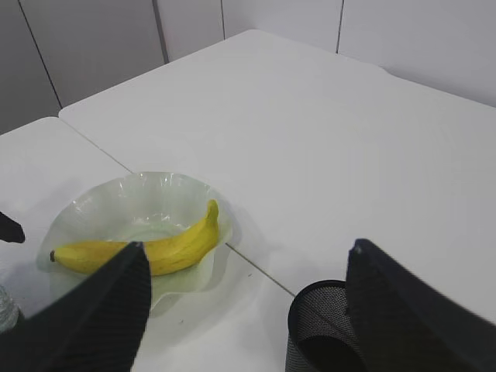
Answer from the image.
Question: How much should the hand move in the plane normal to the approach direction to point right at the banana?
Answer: left by 0.083 m, down by 0.202 m

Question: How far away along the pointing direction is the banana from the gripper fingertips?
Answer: 0.269 m

